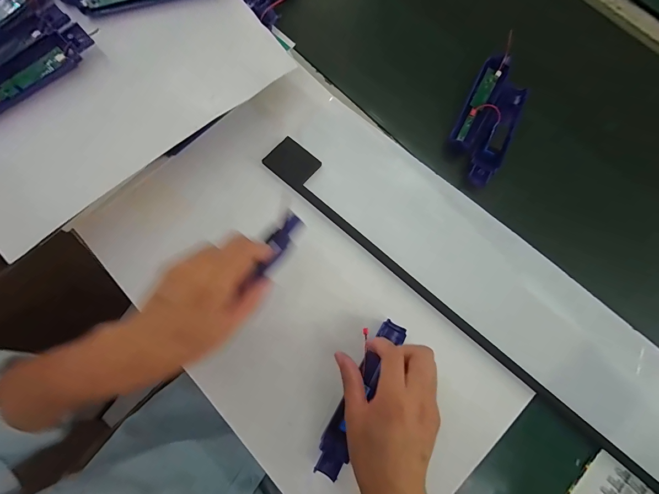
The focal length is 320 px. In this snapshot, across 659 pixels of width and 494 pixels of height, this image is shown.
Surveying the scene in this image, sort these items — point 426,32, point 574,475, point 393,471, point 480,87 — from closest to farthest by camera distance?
point 393,471, point 574,475, point 480,87, point 426,32

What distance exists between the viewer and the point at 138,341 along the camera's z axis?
0.241 meters

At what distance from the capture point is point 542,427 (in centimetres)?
35.4

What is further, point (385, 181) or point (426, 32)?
point (426, 32)

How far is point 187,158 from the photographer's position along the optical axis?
1.380ft

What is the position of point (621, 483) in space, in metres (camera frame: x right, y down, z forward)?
(0.315, 0.255, 0.347)

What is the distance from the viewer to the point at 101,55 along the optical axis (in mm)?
349

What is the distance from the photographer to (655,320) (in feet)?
1.856

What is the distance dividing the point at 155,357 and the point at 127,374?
0.026m

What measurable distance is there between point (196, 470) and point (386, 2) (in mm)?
826

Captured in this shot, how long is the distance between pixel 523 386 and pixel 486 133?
324 mm

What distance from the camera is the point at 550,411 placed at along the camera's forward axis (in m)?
0.357

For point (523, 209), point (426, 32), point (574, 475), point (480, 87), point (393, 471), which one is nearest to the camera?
point (393, 471)

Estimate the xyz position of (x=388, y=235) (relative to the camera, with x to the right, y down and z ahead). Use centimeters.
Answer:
(8.1, -1.5, 44.0)

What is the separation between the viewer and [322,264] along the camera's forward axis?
44.7 centimetres

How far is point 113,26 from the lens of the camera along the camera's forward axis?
14.22 inches

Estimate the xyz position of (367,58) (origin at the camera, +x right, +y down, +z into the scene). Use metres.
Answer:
(0.080, -0.396, 0.677)

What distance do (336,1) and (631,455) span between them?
0.814m

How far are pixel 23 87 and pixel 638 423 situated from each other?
2.395 feet

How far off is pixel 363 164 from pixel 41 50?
0.370m

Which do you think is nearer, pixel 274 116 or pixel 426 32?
pixel 274 116

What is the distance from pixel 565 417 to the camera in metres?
0.357

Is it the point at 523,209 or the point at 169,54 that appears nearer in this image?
the point at 169,54
